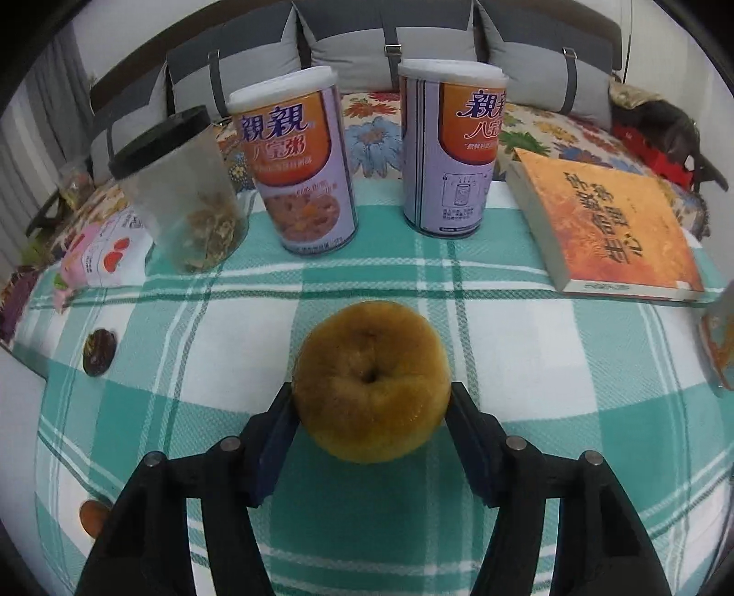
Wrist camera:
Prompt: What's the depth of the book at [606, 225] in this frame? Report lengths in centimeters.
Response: Roughly 16 cm.

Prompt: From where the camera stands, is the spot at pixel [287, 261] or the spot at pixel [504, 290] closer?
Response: The spot at pixel [504, 290].

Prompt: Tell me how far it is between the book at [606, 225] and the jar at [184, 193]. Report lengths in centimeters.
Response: Roughly 32 cm.

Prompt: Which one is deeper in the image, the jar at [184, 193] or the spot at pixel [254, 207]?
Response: The spot at pixel [254, 207].

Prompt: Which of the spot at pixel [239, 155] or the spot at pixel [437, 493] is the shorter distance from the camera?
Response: The spot at pixel [437, 493].

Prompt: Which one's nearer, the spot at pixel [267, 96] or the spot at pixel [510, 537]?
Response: The spot at pixel [510, 537].

